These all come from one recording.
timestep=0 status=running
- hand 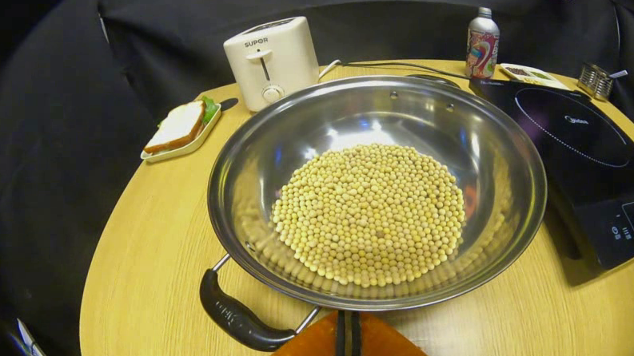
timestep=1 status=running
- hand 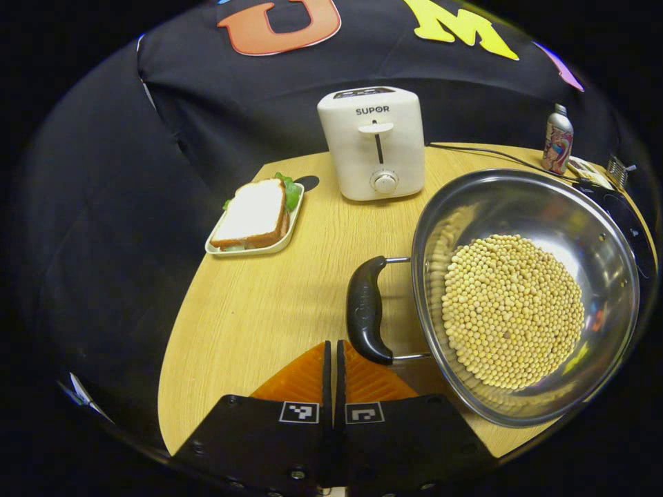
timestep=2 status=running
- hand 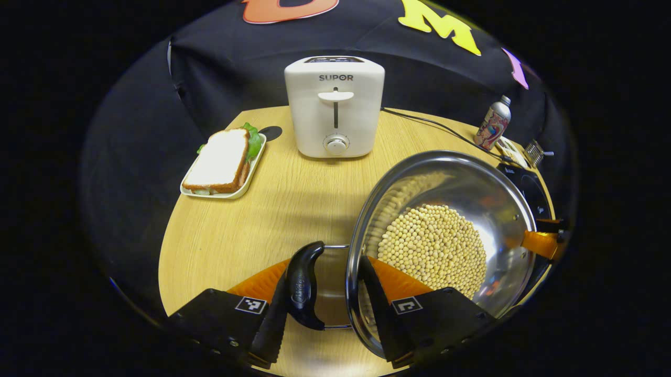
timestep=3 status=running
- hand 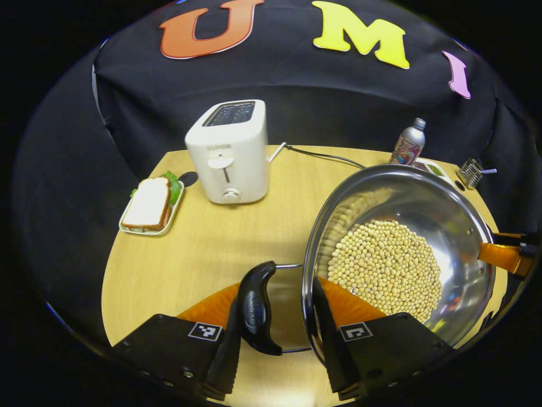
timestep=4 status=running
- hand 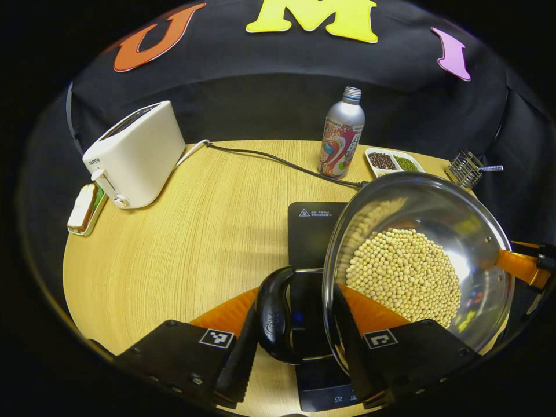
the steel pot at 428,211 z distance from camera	166 mm
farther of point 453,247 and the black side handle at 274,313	Point 453,247
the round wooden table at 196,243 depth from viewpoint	240 mm
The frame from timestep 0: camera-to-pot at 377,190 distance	217 mm
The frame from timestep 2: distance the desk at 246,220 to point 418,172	208 mm
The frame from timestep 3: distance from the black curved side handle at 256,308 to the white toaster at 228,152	212 mm
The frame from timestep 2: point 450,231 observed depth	164 mm
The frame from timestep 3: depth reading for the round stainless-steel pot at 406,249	166 mm
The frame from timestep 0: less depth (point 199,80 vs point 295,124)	Point 295,124
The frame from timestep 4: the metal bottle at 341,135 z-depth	236 mm
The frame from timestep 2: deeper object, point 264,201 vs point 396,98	Point 396,98
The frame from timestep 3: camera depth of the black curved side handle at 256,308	95 mm
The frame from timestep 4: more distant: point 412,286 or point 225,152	Point 225,152
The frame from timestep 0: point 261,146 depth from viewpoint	231 mm
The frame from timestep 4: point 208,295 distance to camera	195 mm
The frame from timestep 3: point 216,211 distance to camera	322 mm
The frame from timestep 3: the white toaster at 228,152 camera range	234 mm
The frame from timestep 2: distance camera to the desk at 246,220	188 mm
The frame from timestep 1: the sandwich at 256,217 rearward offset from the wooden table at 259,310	53 mm
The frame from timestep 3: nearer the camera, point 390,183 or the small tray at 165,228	Point 390,183
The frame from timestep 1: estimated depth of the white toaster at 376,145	210 mm
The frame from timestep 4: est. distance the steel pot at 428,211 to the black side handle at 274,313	205 mm
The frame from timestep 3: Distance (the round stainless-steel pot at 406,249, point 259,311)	185 mm
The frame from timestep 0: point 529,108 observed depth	229 mm
